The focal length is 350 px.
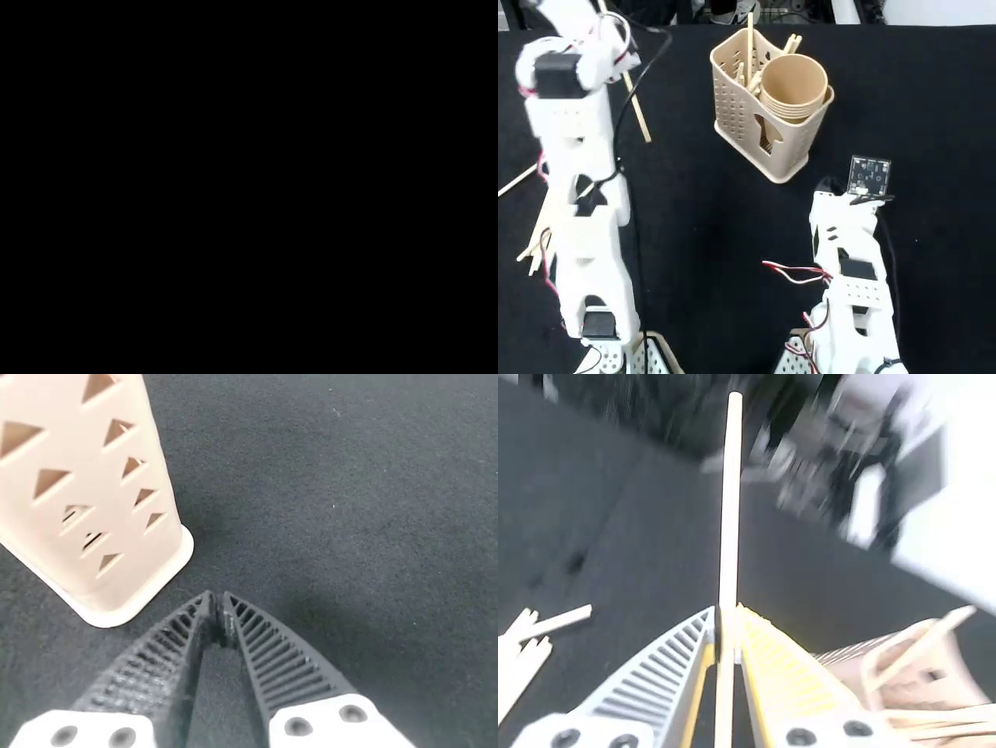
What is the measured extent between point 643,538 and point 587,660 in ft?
0.402

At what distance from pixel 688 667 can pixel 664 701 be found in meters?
0.014

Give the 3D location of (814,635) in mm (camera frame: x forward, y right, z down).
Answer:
(380, 81, 84)

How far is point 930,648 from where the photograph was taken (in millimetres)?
243

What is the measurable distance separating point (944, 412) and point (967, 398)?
0.294ft

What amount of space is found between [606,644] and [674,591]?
7.7 centimetres

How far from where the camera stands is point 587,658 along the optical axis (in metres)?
0.300

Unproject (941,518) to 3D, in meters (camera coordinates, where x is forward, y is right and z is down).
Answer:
(1.063, 0.606, -0.114)

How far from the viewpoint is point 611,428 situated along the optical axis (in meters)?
0.380

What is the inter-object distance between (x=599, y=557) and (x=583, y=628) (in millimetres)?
66

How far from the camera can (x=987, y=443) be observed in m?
0.984

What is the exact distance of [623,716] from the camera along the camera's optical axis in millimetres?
79

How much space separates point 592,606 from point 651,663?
0.241m

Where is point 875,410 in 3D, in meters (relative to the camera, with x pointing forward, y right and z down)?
(1.559, 0.598, -0.642)

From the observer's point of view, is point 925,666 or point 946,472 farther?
point 946,472

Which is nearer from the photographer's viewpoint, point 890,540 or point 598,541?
point 598,541

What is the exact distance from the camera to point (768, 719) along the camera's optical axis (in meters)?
0.081

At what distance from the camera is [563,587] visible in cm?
31.2

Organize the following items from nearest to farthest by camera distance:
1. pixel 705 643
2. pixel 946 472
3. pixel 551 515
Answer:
1. pixel 705 643
2. pixel 551 515
3. pixel 946 472

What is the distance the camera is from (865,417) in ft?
4.981

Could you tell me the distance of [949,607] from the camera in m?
0.460

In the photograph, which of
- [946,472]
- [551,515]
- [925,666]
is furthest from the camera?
[946,472]

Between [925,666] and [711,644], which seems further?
[925,666]
